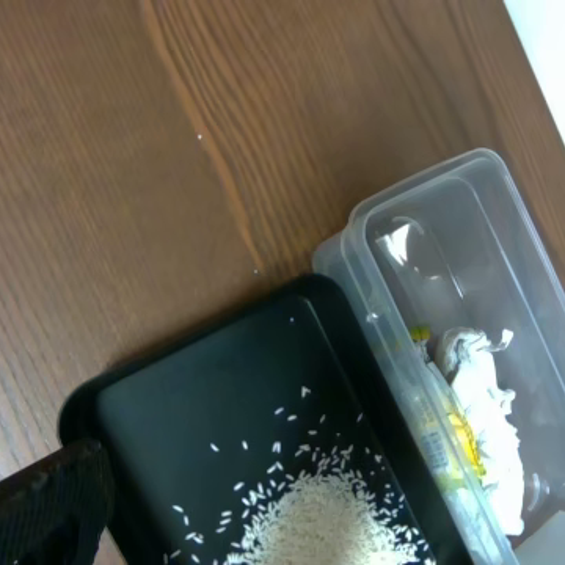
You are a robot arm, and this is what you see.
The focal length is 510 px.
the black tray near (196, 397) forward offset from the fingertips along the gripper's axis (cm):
19.8
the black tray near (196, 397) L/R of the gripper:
left
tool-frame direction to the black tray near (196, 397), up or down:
down
